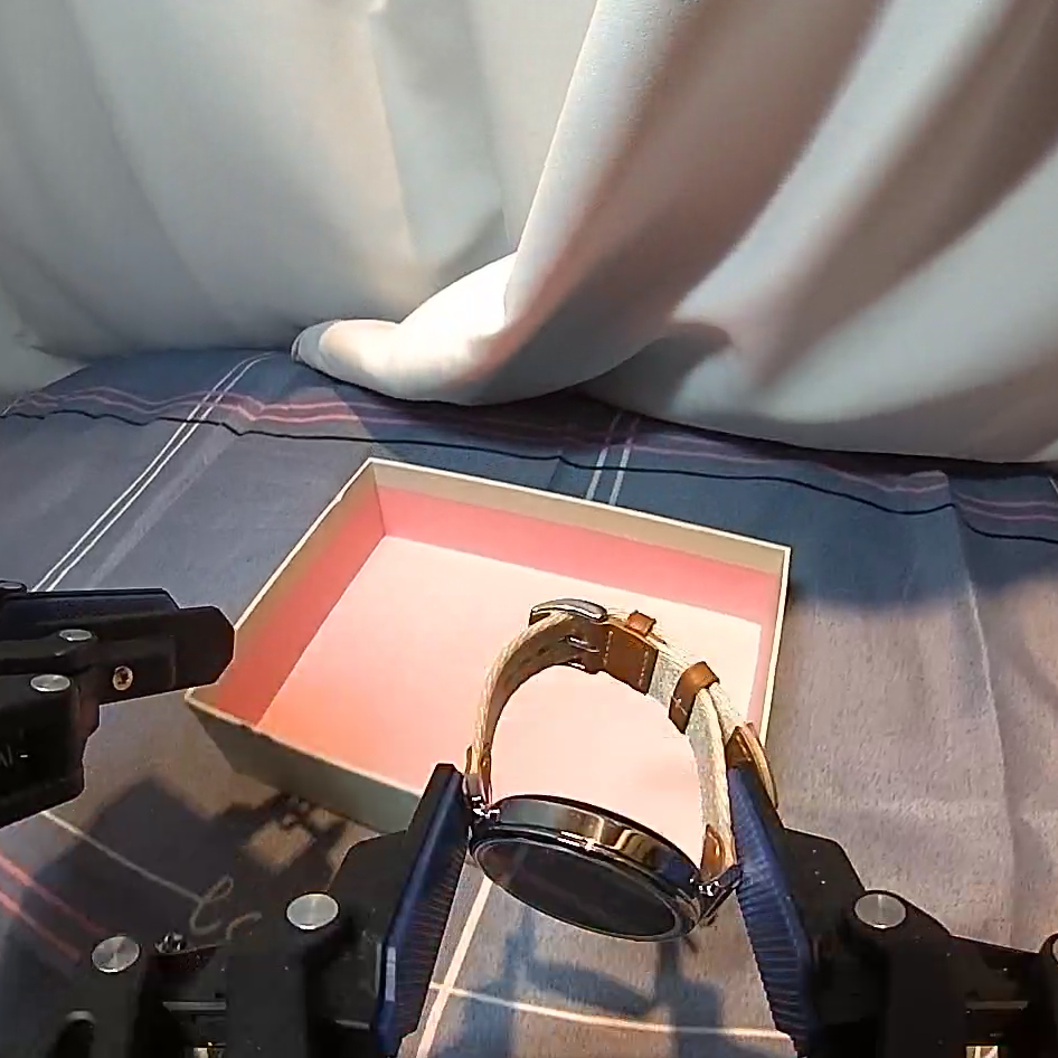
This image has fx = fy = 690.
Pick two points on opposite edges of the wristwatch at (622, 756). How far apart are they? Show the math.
True size ≈ 5.9 cm
Opposite edges: (548, 914), (675, 648)
Apparent size = sqrt((675 - 548)^2 + (914 - 648)^2) = 295 px
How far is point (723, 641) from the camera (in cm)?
30.7
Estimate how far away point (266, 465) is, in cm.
39.5
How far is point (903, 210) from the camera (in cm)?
22.1
